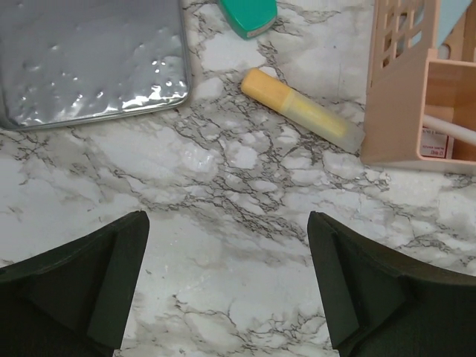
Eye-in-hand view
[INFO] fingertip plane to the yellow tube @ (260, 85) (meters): 0.14
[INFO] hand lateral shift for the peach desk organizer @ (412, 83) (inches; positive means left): -5
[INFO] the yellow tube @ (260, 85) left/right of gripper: right
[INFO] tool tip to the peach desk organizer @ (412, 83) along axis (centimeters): 9
